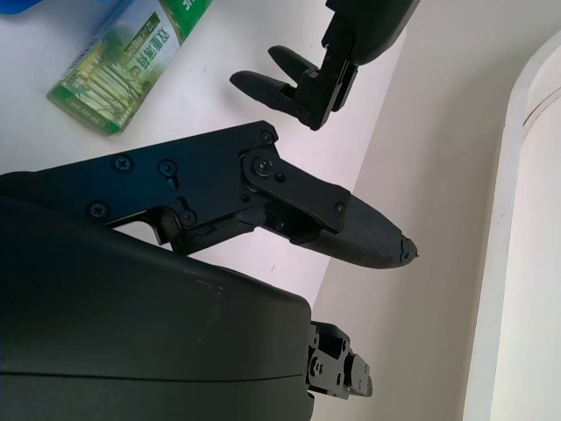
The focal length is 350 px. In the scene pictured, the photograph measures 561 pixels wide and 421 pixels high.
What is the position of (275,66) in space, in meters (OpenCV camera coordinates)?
(-0.012, -0.146, 0.346)

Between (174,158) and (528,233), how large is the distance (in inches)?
34.80

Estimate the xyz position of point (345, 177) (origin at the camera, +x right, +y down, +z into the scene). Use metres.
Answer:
(0.104, -0.061, 0.619)

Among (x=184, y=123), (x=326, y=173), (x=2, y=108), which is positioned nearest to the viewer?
(x=2, y=108)

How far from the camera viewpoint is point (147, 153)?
0.245 ft

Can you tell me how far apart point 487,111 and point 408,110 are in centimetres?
17.7

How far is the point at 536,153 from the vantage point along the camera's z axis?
2.670ft

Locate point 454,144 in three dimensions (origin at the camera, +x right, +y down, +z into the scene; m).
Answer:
(0.376, -0.152, 0.774)

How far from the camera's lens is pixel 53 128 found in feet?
0.603

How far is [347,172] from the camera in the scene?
0.623 m

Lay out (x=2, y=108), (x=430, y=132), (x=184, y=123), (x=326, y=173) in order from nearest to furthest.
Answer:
(x=2, y=108) < (x=184, y=123) < (x=326, y=173) < (x=430, y=132)

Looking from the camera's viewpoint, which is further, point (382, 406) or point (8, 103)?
point (382, 406)

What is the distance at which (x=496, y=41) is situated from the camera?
834 mm

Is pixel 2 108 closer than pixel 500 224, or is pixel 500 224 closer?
pixel 2 108

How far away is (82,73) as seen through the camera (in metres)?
0.177

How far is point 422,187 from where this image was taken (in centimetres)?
75.2

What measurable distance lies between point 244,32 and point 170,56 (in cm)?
10.3

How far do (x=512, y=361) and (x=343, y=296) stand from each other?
366 mm

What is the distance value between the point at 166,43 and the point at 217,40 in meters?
0.068

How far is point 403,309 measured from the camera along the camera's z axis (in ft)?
2.170

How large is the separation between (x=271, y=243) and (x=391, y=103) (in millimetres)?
559

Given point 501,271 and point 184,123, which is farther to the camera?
point 501,271

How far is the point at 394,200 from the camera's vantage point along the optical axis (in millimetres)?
752
